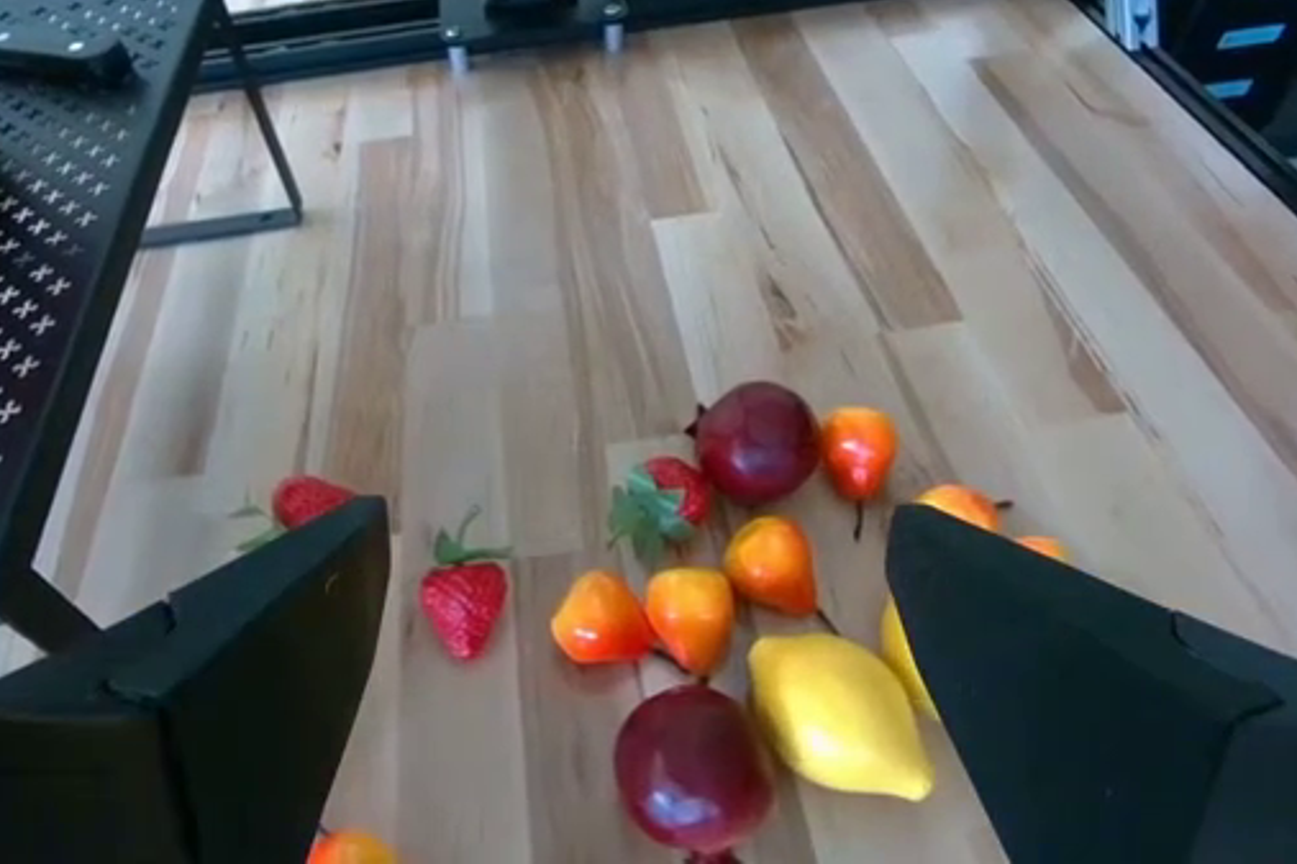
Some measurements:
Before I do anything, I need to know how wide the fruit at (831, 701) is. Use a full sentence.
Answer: The estimated width of the fruit at (831, 701) is 4.7 cm.
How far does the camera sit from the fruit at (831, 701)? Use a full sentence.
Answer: The fruit at (831, 701) sits 25.6 cm from the camera.
